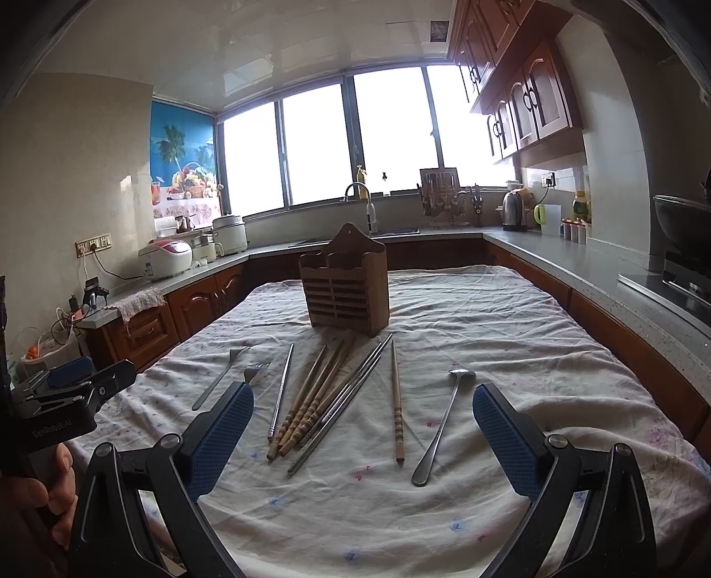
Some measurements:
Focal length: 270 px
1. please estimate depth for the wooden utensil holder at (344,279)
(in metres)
I'd say 0.451 metres.
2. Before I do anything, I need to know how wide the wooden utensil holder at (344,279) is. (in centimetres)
Something like 15.7 centimetres.
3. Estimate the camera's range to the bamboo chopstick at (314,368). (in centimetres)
37.5 centimetres.
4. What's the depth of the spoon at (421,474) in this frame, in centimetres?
It's 19.1 centimetres away.
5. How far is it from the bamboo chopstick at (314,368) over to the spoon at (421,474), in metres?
roughly 0.223 metres
